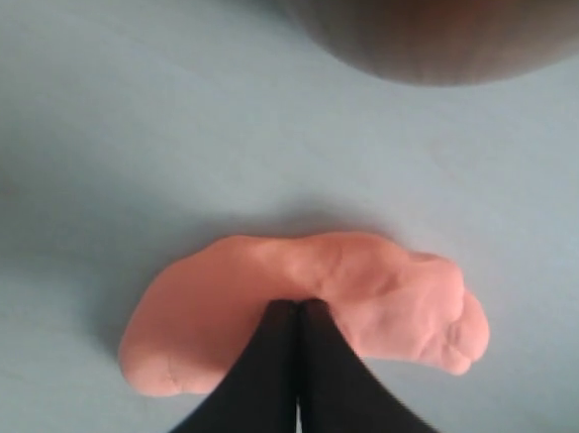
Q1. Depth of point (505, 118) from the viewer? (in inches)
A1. 4.3 inches

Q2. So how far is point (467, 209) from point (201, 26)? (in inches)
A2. 2.8 inches

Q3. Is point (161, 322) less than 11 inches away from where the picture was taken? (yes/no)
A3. Yes

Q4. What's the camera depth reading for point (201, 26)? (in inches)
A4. 4.3 inches

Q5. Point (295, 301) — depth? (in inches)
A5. 4.4 inches

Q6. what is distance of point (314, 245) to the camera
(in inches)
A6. 4.4 inches

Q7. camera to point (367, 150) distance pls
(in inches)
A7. 4.4 inches

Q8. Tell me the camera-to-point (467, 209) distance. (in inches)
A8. 4.4 inches

